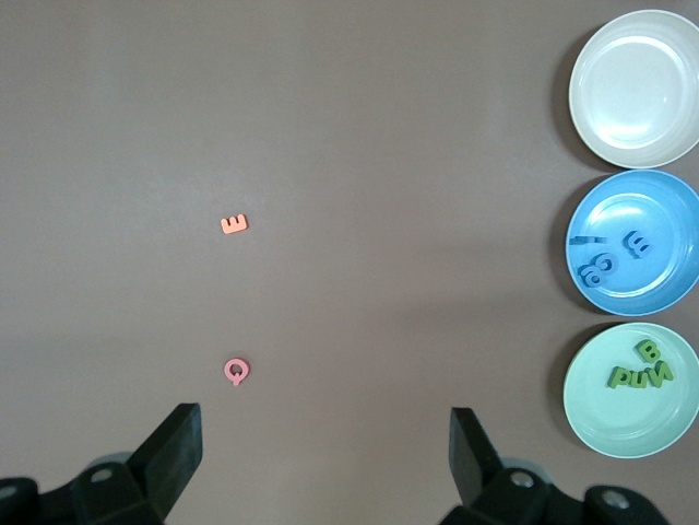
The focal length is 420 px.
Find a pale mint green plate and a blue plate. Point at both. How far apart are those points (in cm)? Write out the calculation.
Pale mint green plate: pixel (623, 421), depth ≈ 61.4 cm
Blue plate: pixel (631, 243), depth ≈ 58.0 cm
Offset across the image ≈ 25.9 cm
Depth offset = 61.4 − 58.0 = 3.4 cm
Straight-line distance = √(offset across the image² + depth offset²) = √(25.9² + 3.4²) = 26.1 cm
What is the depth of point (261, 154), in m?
0.57
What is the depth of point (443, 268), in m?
0.59
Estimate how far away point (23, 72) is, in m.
0.55
